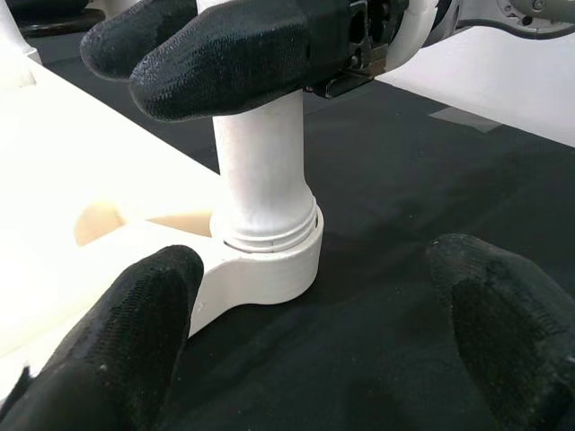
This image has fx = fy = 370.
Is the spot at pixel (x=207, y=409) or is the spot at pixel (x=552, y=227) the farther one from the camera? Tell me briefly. My answer is the spot at pixel (x=552, y=227).
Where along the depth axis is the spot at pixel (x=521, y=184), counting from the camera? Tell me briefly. It's 32.7 centimeters away.
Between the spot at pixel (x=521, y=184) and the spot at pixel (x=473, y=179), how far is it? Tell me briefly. Roughly 4.0 centimeters in a straight line.
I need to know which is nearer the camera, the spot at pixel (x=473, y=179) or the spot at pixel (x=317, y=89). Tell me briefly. The spot at pixel (x=317, y=89) is closer.
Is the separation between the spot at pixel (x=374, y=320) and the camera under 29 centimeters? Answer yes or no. yes
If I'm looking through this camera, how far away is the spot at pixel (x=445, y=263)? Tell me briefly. It's 9.2 centimeters away.
